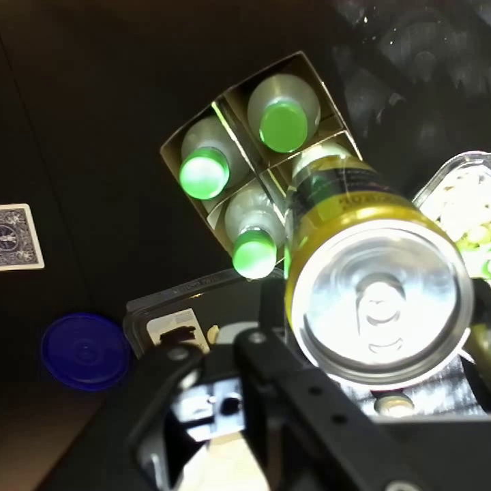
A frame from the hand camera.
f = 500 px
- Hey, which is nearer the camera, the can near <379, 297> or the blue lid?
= can
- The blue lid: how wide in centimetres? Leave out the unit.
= 8.9
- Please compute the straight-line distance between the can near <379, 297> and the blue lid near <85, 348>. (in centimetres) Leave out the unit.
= 43.8
